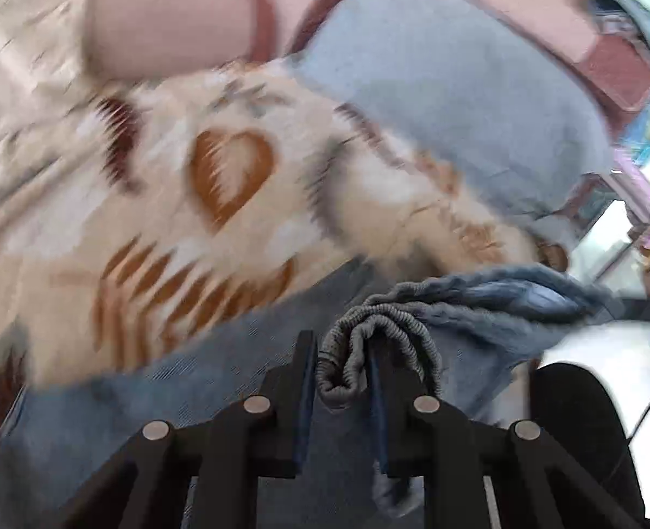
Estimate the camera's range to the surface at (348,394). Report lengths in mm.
109 mm
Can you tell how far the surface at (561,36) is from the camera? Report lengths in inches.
16.4 in
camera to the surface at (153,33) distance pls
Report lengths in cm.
35.8 cm
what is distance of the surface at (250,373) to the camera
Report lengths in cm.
15.8 cm
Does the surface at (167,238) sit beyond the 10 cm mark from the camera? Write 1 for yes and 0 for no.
1
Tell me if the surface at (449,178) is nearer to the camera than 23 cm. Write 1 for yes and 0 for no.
0
